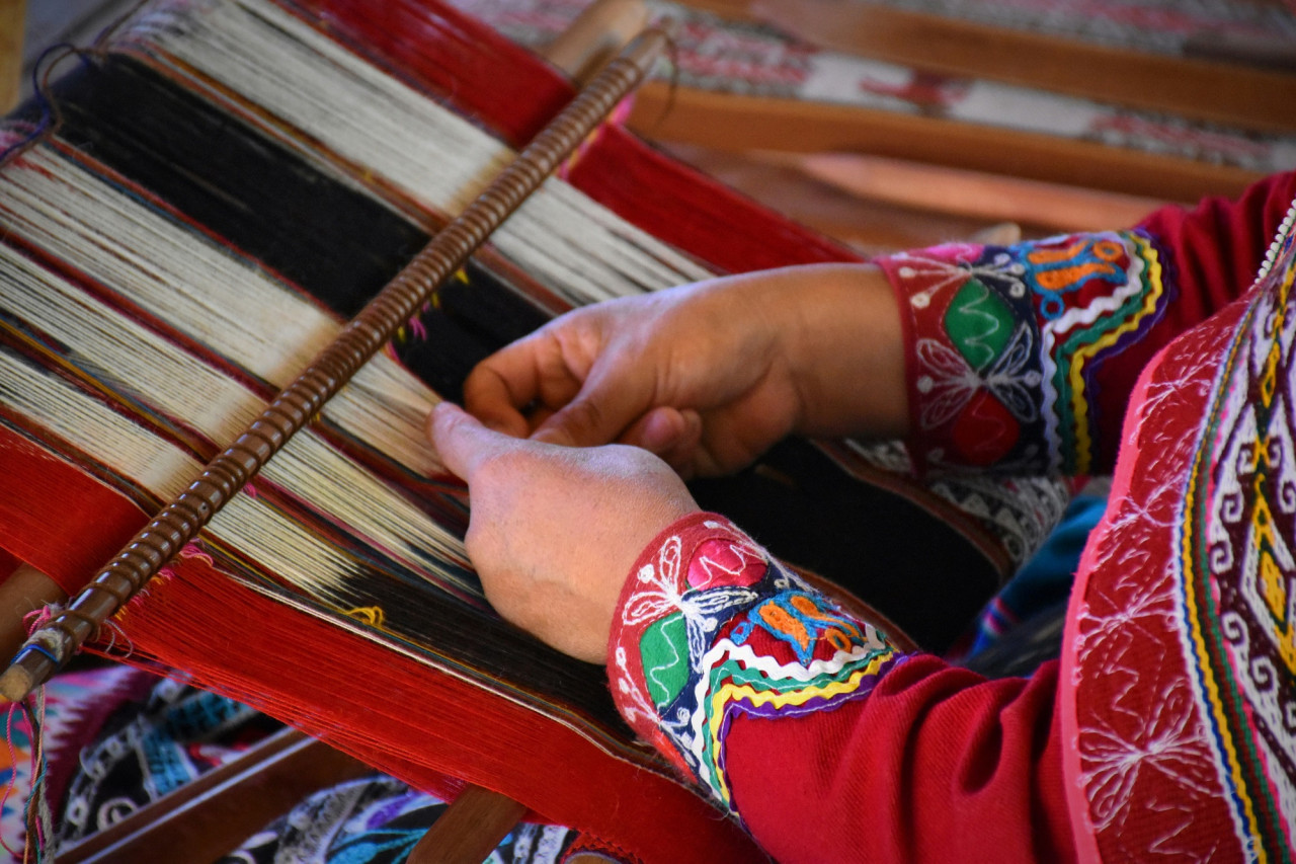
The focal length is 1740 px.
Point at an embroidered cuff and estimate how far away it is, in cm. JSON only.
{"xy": [730, 646], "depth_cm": 82.6}
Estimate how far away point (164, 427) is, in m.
0.936
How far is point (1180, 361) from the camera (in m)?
0.793
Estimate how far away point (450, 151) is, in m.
1.133
